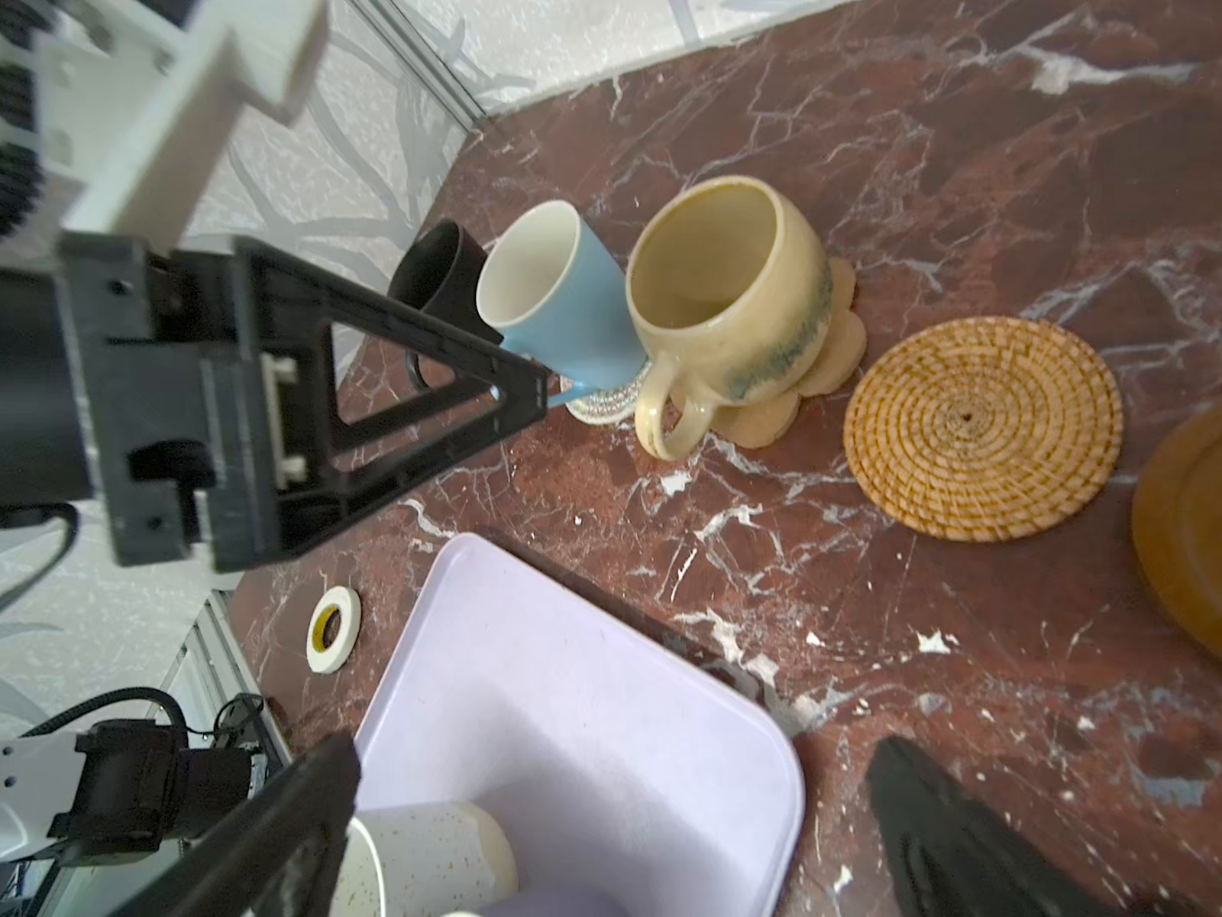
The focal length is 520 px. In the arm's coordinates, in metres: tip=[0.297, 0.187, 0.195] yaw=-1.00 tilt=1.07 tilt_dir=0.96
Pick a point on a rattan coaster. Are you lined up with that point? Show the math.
Rattan coaster: at (984, 422)
Spot straight below the gripper: (839, 752)
Gap right in the image ≈ 0.092 m
Gap up in the image ≈ 0.126 m
Image right, in the arm's axes = (cos(yaw), sin(yaw)) = (cos(-1.00), sin(-1.00)) = (0.540, -0.841)
Image up, in the arm's axes = (-sin(yaw), cos(yaw)) = (0.841, 0.540)
Move = gap right * image right + gap up * image up = 0.092 * (0.540, -0.841) + 0.126 * (0.841, 0.540) = (0.156, -0.009) m
Target = tip + move = (0.297, 0.187) + (0.156, -0.009) = (0.453, 0.178) m
Length of the move = sqrt(0.156^2 + (-0.009)^2) = 0.156 m
Lined up (within 0.02 m)? 0.156 >= 0.02, so no
